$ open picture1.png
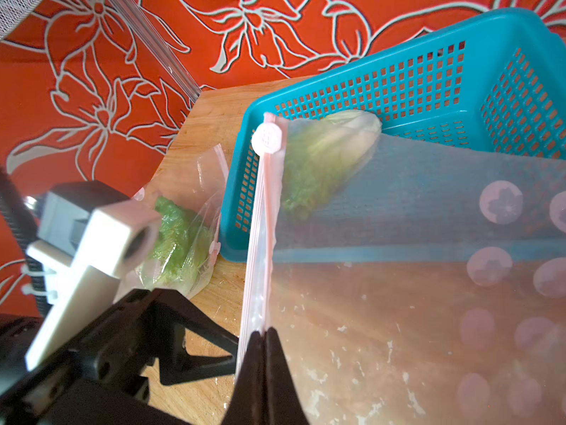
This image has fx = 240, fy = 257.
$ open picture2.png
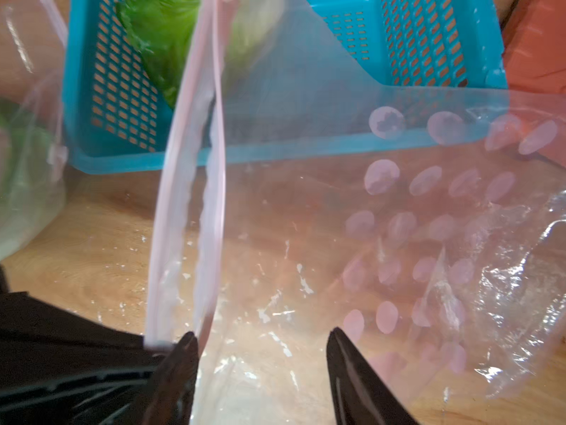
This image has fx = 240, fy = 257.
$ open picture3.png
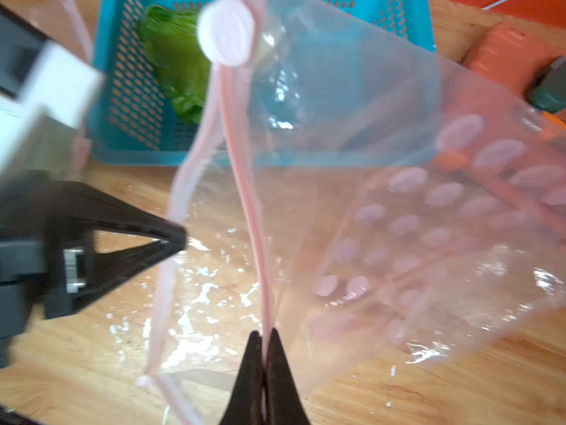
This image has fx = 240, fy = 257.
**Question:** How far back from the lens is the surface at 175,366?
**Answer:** 285 mm

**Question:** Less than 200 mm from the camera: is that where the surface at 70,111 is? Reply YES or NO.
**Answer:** YES

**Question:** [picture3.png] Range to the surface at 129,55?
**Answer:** 274 mm

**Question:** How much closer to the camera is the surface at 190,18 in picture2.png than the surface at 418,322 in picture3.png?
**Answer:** 88 mm

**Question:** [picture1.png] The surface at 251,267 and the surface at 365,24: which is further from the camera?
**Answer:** the surface at 365,24

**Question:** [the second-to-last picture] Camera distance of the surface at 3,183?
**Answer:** 216 mm

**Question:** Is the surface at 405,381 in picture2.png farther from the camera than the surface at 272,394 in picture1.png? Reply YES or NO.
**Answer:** YES

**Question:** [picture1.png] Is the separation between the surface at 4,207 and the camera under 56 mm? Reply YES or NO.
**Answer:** NO

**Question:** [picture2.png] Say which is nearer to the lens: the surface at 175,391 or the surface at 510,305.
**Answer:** the surface at 175,391

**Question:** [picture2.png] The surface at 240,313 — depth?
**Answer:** 266 mm

